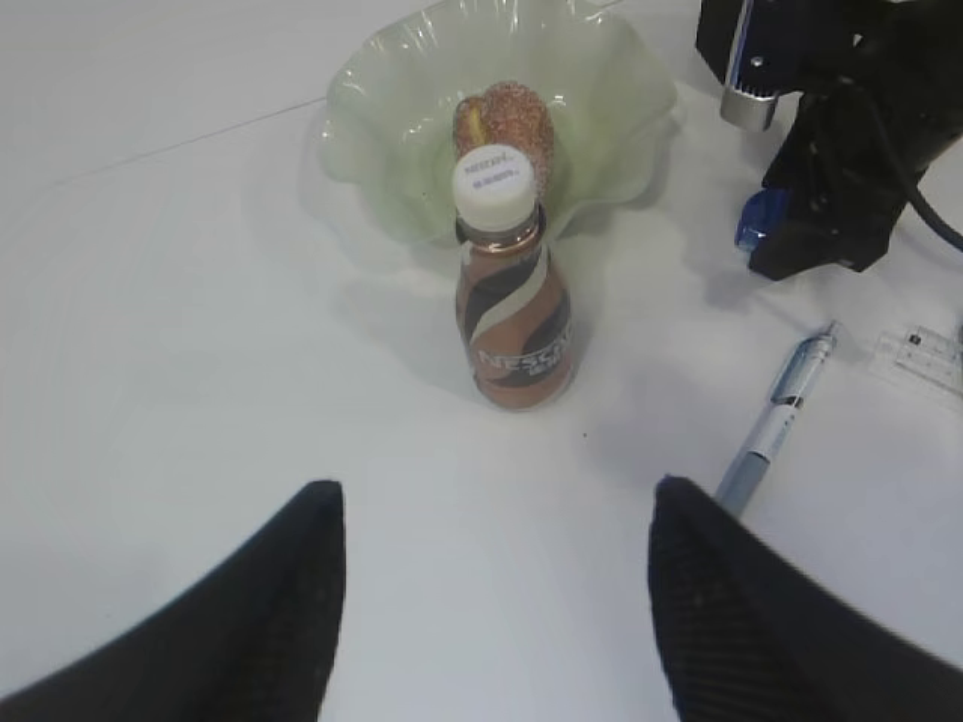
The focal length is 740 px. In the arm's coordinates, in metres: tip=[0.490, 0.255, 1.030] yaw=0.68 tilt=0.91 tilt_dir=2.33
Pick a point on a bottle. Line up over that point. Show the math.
Bottle: at (513, 309)
Where the gripper would land: (543, 693)
Gap right in the picture ≈ -0.006 m
Gap up in the picture ≈ 0.142 m
Picture right, in the arm's axes = (cos(yaw), sin(yaw)) = (cos(0.68), sin(0.68)) = (0.778, 0.629)
Picture up, in the arm's axes = (-sin(yaw), cos(yaw)) = (-0.629, 0.778)
Move = gap right × picture right + gap up × picture up = -0.006 × (0.778, 0.629) + 0.142 × (-0.629, 0.778) = (-0.094, 0.107) m
Goal = tip + move = (0.490, 0.255) + (-0.094, 0.107) = (0.396, 0.362) m
Length of the move = √((-0.094)² + 0.107²) = 0.142 m
Lined up before the move (within 0.02 m)? 0.142 ≥ 0.02, so no
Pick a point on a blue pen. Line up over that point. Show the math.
Blue pen: at (801, 375)
Where the gripper would land: (543, 693)
Gap right in the picture ≈ 0.139 m
Gap up in the picture ≈ 0.150 m
Picture right, in the arm's axes = (cos(yaw), sin(yaw)) = (cos(0.68), sin(0.68)) = (0.778, 0.629)
Picture up, in the arm's axes = (-sin(yaw), cos(yaw)) = (-0.629, 0.778)
Move = gap right × picture right + gap up × picture up = 0.139 × (0.778, 0.629) + 0.150 × (-0.629, 0.778) = (0.014, 0.204) m
Goal = tip + move = (0.490, 0.255) + (0.014, 0.204) = (0.504, 0.459) m
Length of the move = √(0.014² + 0.204²) = 0.204 m
Lined up before the move (within 0.02 m)? 0.204 ≥ 0.02, so no
